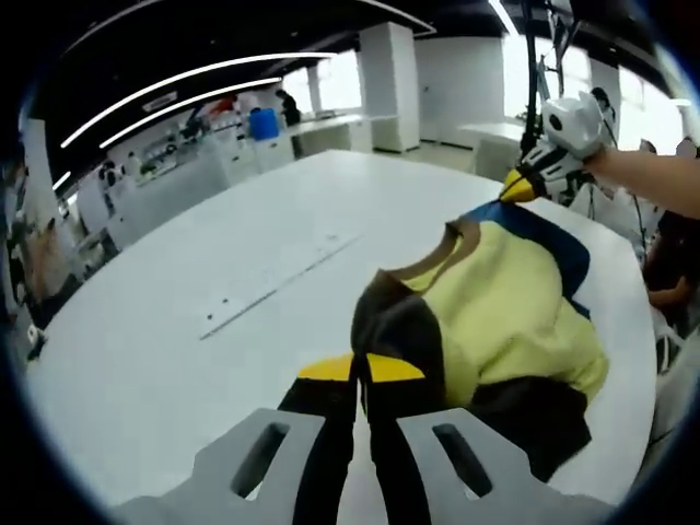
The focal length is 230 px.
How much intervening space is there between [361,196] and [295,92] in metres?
6.41

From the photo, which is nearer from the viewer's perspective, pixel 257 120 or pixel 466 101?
pixel 257 120

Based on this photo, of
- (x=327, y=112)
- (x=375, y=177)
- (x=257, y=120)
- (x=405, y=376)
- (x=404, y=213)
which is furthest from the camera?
(x=327, y=112)

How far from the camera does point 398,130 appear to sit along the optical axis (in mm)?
3441

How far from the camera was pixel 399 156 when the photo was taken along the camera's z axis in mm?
3574

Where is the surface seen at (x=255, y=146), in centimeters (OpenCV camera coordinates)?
(-96.9, -105.6, 182.8)

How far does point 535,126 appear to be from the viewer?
506 millimetres

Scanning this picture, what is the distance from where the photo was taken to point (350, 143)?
2.61 m

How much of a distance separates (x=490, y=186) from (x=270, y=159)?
203.9 cm

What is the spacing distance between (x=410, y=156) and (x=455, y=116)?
1.46 m

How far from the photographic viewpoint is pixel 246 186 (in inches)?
26.78

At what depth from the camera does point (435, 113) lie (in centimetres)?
378.0

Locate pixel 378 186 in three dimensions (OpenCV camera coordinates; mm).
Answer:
(48, -176, 541)

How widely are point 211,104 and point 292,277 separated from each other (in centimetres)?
661.7

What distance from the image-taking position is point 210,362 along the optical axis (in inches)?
8.15

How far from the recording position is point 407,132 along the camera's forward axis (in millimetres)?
3621

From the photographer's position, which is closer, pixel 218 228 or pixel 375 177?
pixel 218 228
